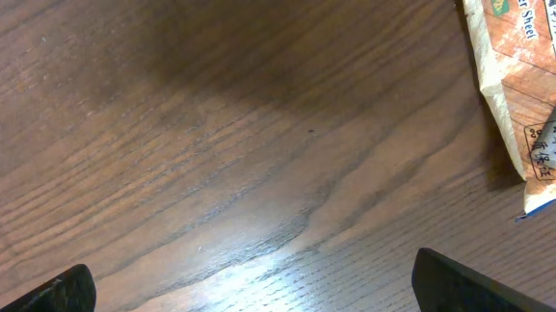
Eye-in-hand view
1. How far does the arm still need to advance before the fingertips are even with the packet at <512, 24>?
0.089 m.
